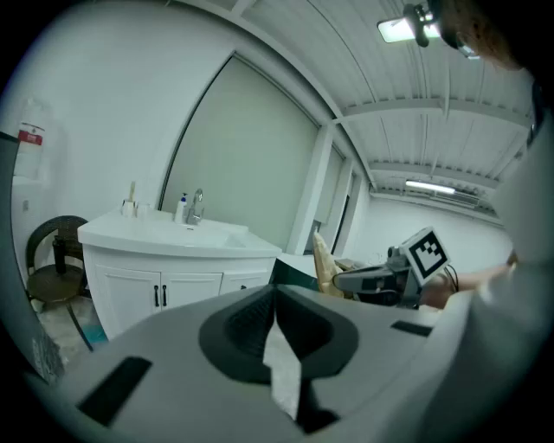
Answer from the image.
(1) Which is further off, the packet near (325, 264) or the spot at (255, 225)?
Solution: the spot at (255, 225)
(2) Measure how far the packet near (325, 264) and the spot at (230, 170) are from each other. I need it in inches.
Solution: 45.8 inches
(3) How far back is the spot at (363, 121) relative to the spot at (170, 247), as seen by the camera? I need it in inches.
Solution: 48.2 inches
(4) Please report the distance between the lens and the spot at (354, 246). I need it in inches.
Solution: 137.5 inches
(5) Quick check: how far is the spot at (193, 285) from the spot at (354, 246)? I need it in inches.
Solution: 158.9 inches
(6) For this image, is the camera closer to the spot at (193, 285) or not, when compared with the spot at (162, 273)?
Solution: no
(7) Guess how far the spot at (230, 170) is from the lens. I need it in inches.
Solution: 44.0 inches
